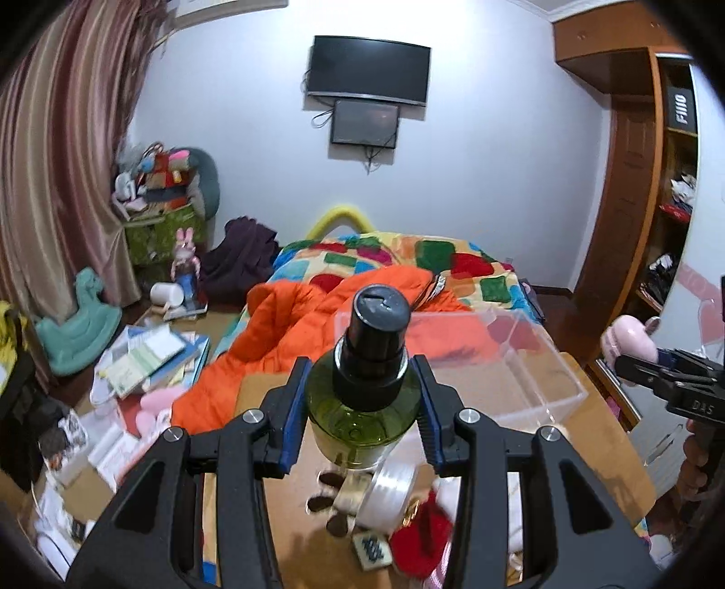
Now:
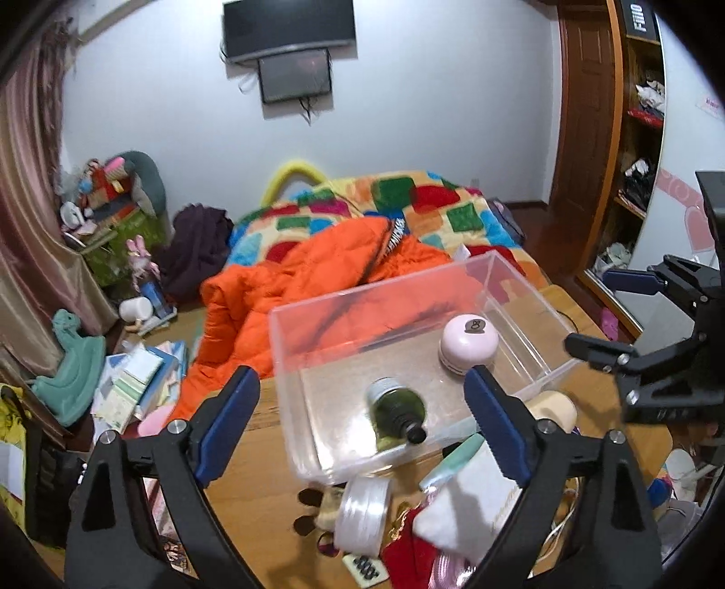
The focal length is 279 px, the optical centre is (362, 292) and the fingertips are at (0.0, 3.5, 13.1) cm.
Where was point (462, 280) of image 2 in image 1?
[491, 329]
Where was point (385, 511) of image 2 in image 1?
[407, 494]
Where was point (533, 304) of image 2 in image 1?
[550, 362]
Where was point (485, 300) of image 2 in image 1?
[507, 351]
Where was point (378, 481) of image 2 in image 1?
[408, 464]
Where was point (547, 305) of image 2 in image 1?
[563, 364]
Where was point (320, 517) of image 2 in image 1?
[339, 496]
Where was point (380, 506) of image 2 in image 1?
[406, 485]
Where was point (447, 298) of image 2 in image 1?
[475, 343]
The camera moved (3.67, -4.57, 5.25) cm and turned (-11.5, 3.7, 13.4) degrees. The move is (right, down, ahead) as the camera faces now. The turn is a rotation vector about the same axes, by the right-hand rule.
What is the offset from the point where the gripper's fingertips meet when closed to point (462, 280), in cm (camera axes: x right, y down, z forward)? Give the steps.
In image 1: (491, 329)
Lens distortion: small
Without the rotation = (491, 329) rotated by (11.5, -3.7, -13.4) degrees = (469, 245)
Disparity in y = 245 - 280 = -35 px
Pixels from centre = 245 - 292 = -47 px
Depth = (focal length × move down - pixels from centre × move ahead) / disparity = (279 × (-4.57) - (-47) × 5.25) / (-35) = (-1275.03 - (-246.75)) / (-35) = -1028.28 / (-35) = 29.4 cm
Right of the camera ≈ 11.0 cm
Down from the camera ≈ -1.4 cm
From the fingertips = (right, down, depth) - fingertips = (11.0, -1.4, 29.4) - (0.0, 3.5, 13.1) = (11.0, -4.9, 16.3) cm
Between the fingers? no
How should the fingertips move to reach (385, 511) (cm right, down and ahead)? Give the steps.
In image 1: (407, 494)
Lens distortion: too large to triangulate
Depth by eye ≈ 13.3 cm
Right of the camera ≈ 1.4 cm
Down from the camera ≈ 13.5 cm
From the fingertips = (right, down, depth) - fingertips = (1.4, 13.5, 13.3) - (0.0, 3.5, 13.1) = (1.4, 10.0, 0.2) cm
Between the fingers? no
